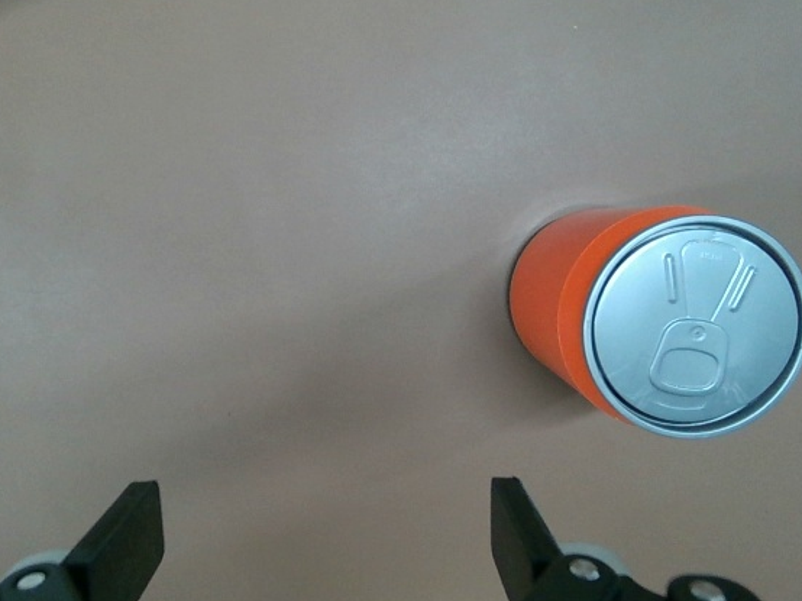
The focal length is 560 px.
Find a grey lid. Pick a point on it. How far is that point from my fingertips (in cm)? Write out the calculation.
Where the fingertips would meet: pixel (327, 487), depth ≈ 16.4 cm
Grey lid: pixel (697, 328), depth ≈ 40.3 cm
Ahead = object depth - fingertip depth = 40.3 - 16.4 = 23.9 cm
Right of the fingertips ≈ 25.2 cm
Down from the fingertips ≈ -2.7 cm
Straight-line distance = sqrt(ahead^2 + right^2 + down^2) = sqrt(23.9^2 + 25.2^2 + (-2.7)^2) = 34.8 cm
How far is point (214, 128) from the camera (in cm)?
59.9
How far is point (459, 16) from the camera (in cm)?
57.8
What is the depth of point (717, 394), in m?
0.410
